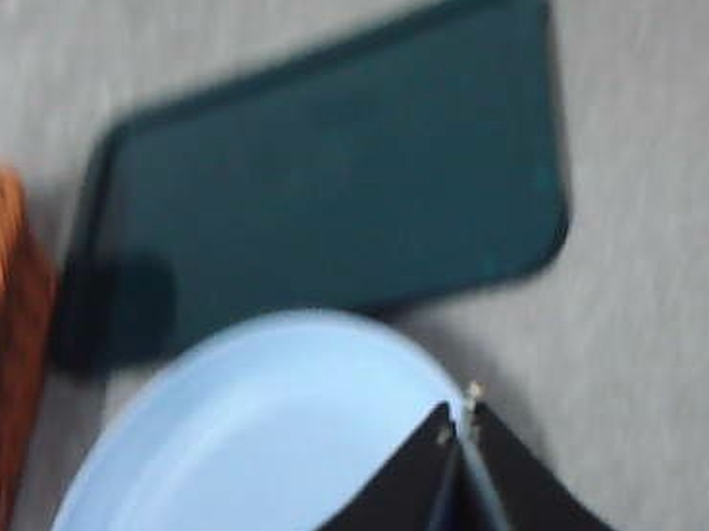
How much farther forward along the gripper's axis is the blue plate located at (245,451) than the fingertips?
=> Around 190 millimeters
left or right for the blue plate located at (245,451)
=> Left
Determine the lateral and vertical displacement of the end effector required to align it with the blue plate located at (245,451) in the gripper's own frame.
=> Left by 86 millimeters / down by 125 millimeters
